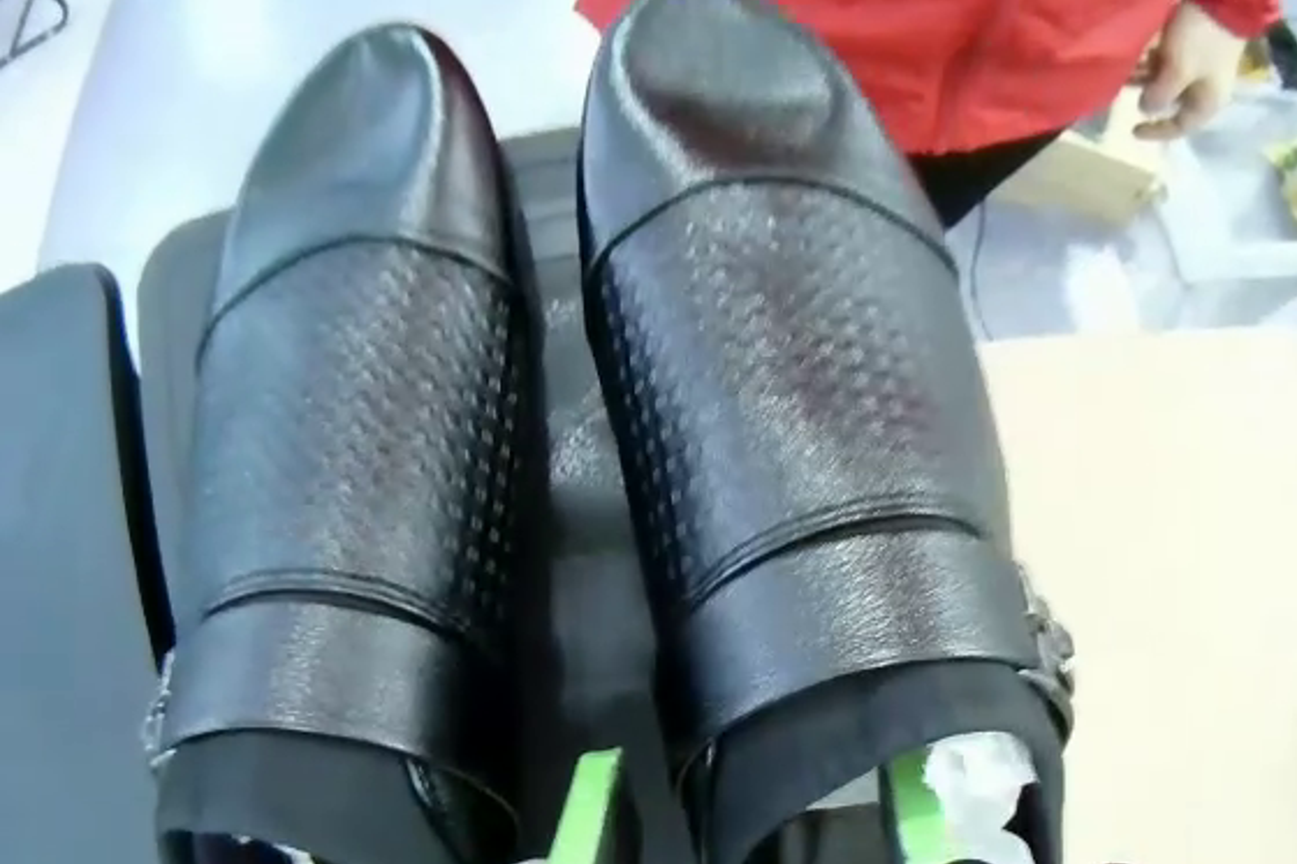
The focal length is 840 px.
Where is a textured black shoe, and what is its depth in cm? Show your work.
Pixel: (779, 334)
Endpoints: (643, 557), (999, 465)
Size in the image = √((999 − 643)² + (557 − 465)²) = 368 px
Actual size ≈ 6.7 cm
Depth = focal length × actual size / size in the image = 840 × 6.7 / 368 = 15.3 cm
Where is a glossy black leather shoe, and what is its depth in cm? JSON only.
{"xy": [336, 716], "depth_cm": 11.6}
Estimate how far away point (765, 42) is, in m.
0.163
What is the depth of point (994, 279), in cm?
128.5
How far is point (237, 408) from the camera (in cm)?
14.3
